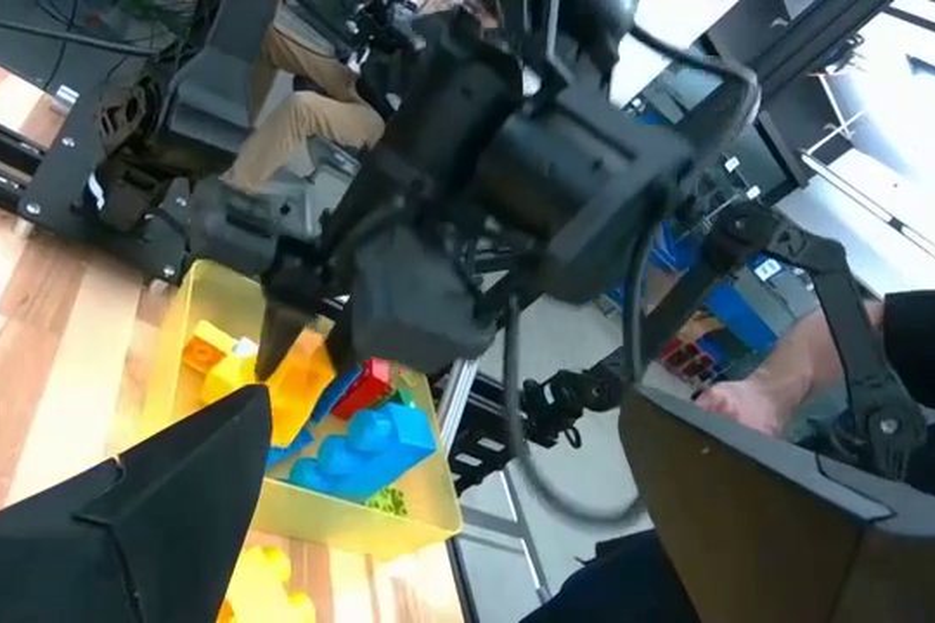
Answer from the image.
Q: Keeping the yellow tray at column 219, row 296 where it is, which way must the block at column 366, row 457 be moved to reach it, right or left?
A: left
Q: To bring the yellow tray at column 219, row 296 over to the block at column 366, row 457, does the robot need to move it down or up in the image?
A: down
